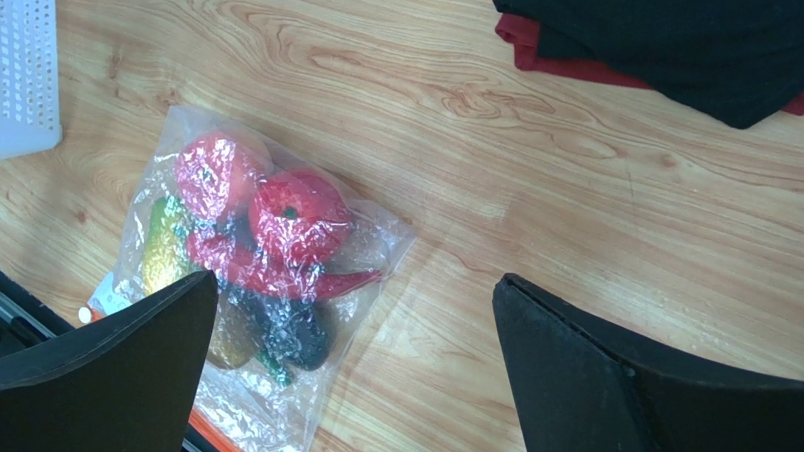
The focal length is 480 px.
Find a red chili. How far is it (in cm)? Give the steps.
Location: (260, 274)
Edges: (187, 252), (353, 289)
Size in pixels = sqrt((353 - 187)**2 + (289 - 252)**2) = 170 px
True size ~ 13.5 cm
Distance = focal length * true size / size in pixels = 480 * 13.5 / 170 = 38.1 cm
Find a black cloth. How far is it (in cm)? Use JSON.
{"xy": [709, 27], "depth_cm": 27.3}
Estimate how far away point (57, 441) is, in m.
0.073
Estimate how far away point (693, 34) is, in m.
0.276
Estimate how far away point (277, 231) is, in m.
0.342
